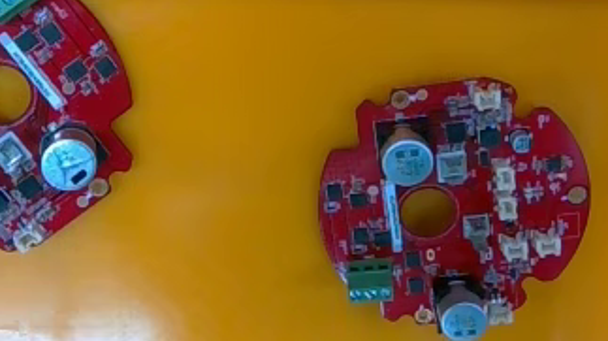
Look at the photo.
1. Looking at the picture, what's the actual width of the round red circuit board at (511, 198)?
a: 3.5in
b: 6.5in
a
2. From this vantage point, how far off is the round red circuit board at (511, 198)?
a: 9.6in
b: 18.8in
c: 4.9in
a
